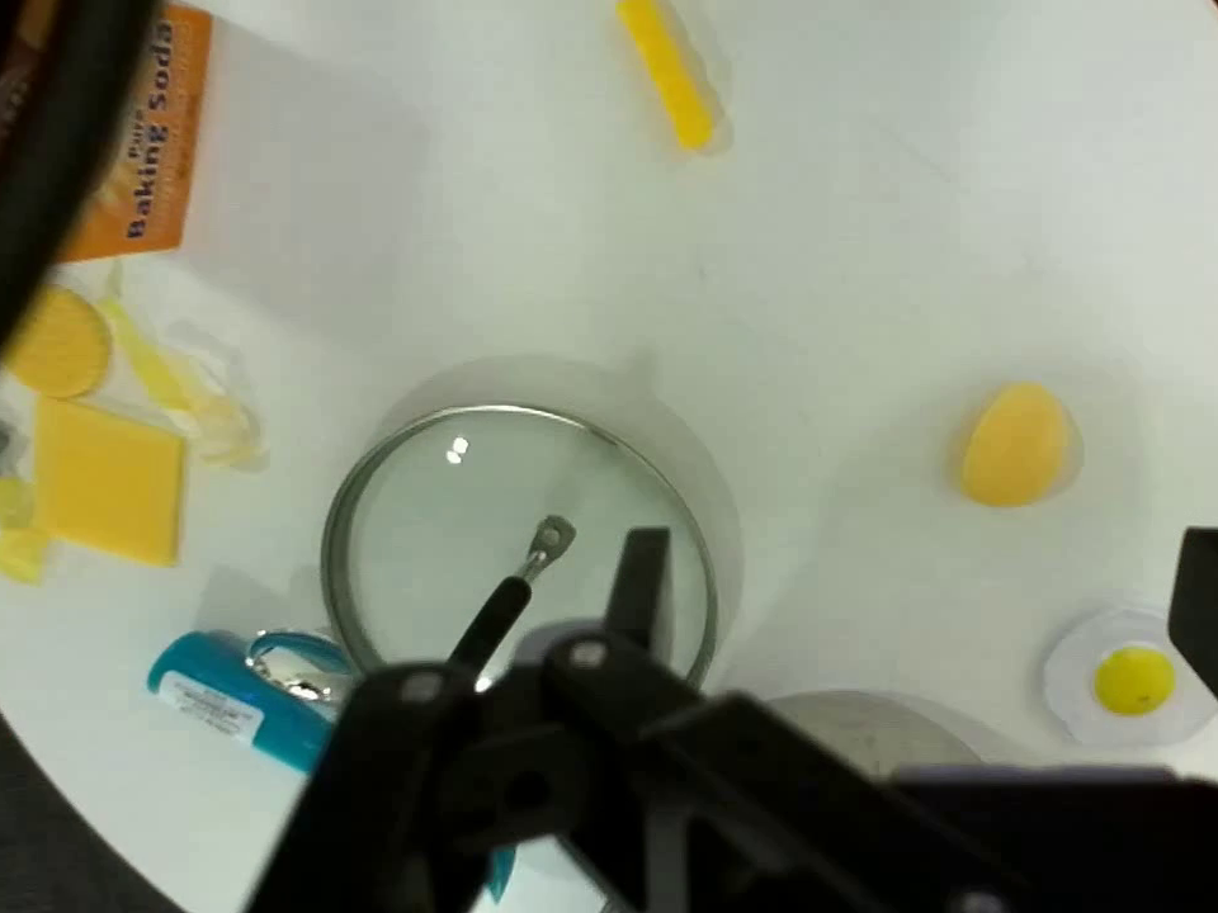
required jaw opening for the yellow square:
6.6 cm
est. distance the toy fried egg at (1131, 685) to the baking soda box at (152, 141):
42.3 cm
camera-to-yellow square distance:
40.7 cm
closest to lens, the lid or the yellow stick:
The yellow stick
